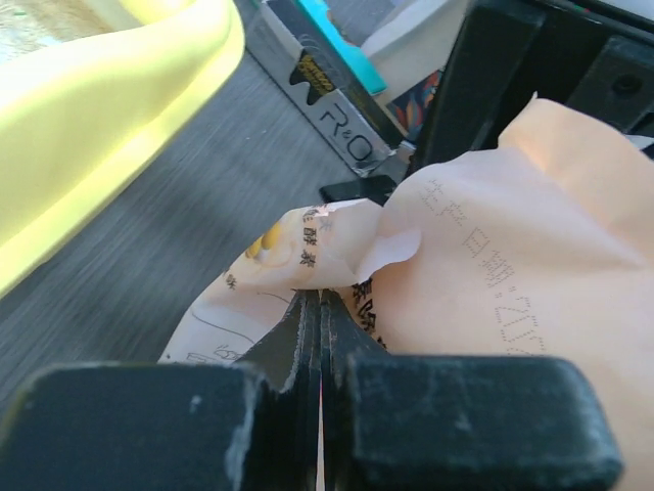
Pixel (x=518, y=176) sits 12.0 cm from the camera.
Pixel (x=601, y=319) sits 9.5 cm from the camera.
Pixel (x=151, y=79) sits 18.6 cm from the camera.
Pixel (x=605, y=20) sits 12.5 cm from the camera.
